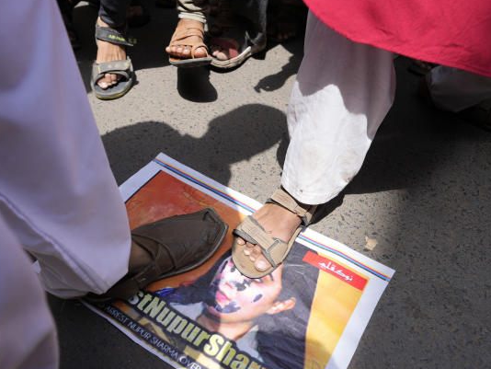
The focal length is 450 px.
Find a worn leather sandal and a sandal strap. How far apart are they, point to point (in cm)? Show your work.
Worn leather sandal: at (170, 249), depth: about 78.8 cm
Sandal strap: at (261, 239), depth: about 83.0 cm
Difference across the image: about 16.3 cm
Depth difference = 83.0 - 78.8 = 4.2 cm
Straight-line distance = sqrt(difference across the image^2 + depth difference^2) = sqrt(16.3^2 + 4.2^2) = 16.8 cm
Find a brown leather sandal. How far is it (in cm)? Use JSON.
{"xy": [267, 238], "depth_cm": 83.2}
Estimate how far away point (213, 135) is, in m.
1.03
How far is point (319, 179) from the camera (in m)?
0.77
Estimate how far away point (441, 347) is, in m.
0.78
